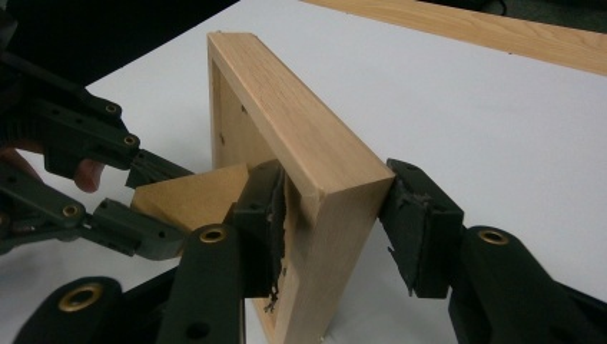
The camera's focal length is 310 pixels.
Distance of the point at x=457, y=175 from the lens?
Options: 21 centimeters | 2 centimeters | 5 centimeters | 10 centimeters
21 centimeters
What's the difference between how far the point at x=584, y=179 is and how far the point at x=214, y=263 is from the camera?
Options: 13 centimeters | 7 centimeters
13 centimeters
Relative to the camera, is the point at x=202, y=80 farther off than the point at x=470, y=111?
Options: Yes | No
Yes
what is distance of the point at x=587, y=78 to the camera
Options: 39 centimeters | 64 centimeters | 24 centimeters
24 centimeters
